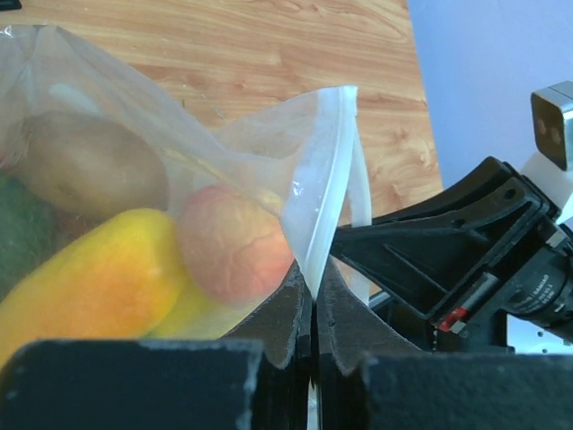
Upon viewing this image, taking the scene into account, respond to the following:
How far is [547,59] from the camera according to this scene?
0.63 meters

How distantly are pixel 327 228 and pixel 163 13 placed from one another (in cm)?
32.9

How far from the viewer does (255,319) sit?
9.0 centimetres

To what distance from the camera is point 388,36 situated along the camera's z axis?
2.125 feet

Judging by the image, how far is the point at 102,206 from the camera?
0.28 m

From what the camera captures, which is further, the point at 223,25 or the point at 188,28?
the point at 223,25

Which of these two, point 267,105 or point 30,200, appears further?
point 267,105

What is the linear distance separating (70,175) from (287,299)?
0.772ft

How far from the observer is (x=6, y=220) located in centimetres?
28.0

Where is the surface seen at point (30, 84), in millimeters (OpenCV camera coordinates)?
(-171, -87, 297)

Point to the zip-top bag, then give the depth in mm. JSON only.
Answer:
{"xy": [40, 70], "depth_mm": 300}

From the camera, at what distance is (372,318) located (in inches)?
3.54

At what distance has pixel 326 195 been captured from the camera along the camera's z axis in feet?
0.43

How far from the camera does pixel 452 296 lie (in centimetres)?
25.1

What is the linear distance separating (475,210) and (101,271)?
0.20 metres

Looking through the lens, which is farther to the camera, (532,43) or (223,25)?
(532,43)

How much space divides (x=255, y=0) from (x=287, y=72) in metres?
0.08

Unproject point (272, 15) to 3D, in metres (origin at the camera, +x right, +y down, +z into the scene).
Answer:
(-0.015, -0.221, 0.473)
